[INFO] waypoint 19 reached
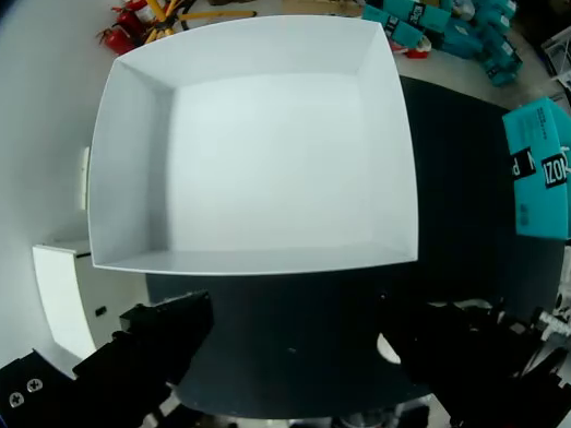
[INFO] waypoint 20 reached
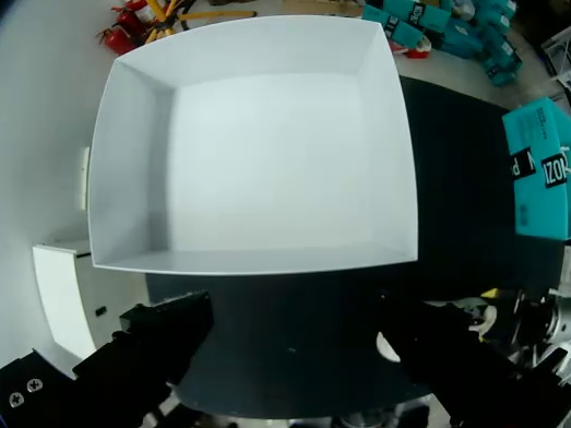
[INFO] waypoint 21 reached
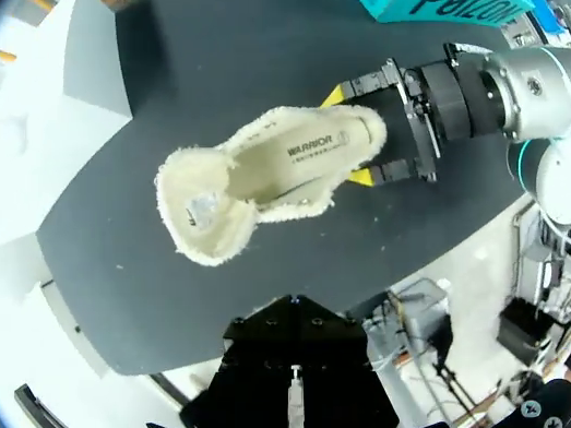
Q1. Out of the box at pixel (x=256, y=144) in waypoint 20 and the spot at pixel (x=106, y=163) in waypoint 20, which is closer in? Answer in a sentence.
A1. That's the spot at pixel (x=106, y=163) in waypoint 20.

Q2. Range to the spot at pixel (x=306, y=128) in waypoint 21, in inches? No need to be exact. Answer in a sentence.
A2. I'd estimate 10 in.

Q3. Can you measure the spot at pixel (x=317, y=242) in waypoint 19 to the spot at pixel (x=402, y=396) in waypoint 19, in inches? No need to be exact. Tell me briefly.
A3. Estimated: 16 in.

